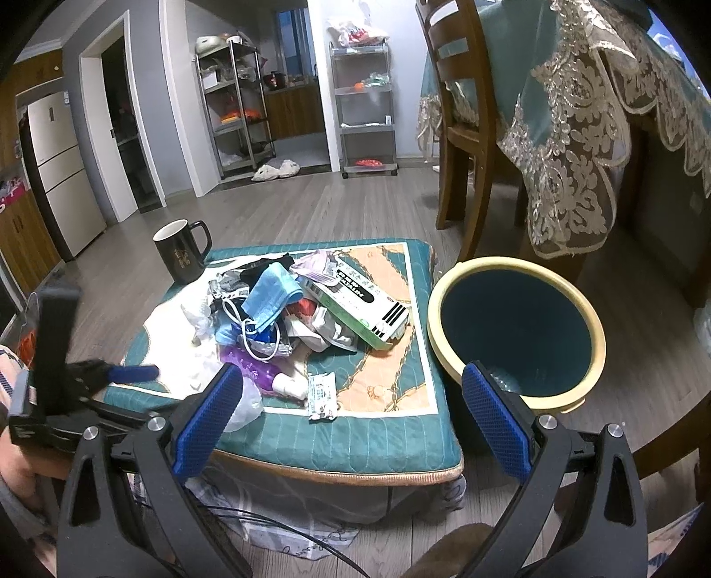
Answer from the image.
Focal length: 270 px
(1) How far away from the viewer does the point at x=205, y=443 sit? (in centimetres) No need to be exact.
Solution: approximately 8 centimetres
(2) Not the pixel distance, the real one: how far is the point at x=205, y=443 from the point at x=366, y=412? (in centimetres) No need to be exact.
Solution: approximately 21 centimetres
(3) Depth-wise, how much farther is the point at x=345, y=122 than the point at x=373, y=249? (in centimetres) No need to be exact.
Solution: approximately 98 centimetres
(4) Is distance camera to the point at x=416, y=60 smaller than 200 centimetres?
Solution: yes
